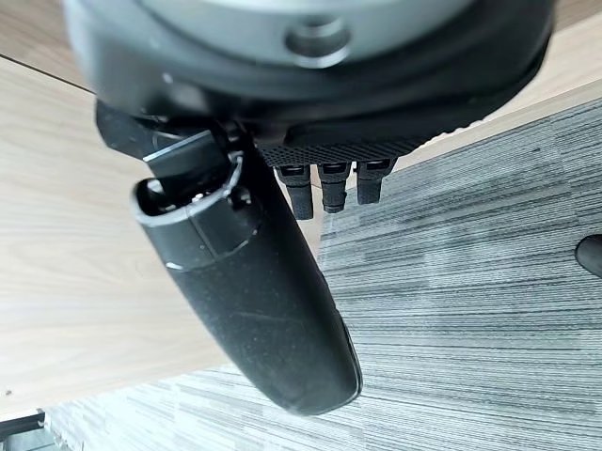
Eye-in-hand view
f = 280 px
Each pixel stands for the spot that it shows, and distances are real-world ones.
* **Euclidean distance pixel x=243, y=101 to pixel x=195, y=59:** 0.9 cm
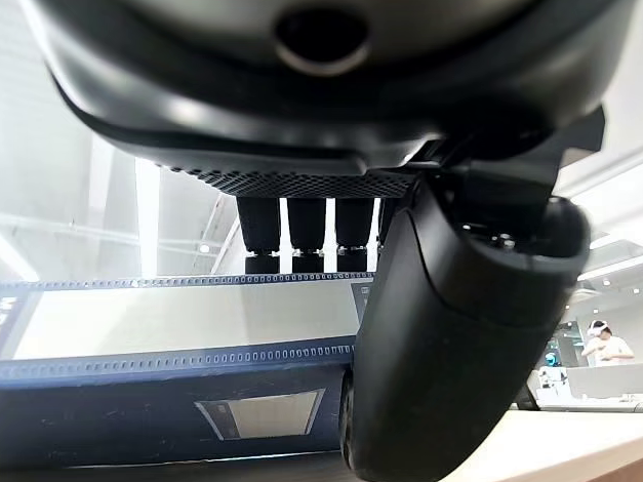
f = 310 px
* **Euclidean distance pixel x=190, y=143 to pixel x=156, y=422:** 13.8 cm
